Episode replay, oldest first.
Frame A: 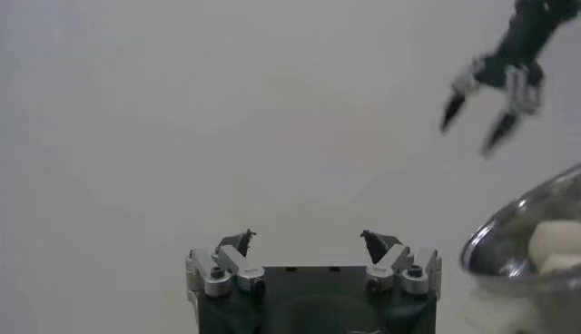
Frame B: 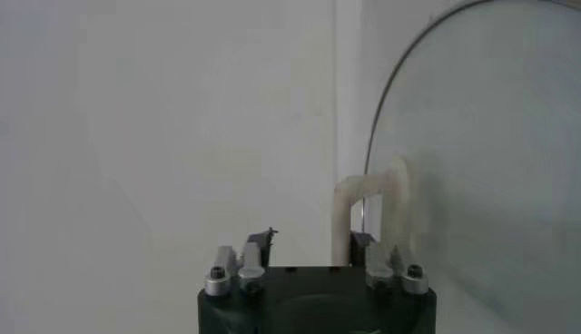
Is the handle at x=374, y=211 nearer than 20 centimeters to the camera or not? nope
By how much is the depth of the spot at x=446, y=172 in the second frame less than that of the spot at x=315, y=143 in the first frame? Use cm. 43.6 centimeters
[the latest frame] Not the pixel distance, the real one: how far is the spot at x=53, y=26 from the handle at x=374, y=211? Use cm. 49.2 centimeters
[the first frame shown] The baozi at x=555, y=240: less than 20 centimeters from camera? nope
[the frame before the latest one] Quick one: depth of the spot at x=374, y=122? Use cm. 61.3 centimeters
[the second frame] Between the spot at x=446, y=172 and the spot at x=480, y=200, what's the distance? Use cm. 3.1 centimeters
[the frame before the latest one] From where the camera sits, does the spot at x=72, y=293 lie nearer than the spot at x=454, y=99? nope
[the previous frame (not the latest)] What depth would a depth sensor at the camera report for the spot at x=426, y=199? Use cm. 60.3 centimeters
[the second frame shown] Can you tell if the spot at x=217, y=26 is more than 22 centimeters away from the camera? yep
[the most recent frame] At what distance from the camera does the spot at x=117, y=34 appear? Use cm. 42.4 centimeters
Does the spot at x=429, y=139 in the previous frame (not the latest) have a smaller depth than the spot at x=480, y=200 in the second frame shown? nope
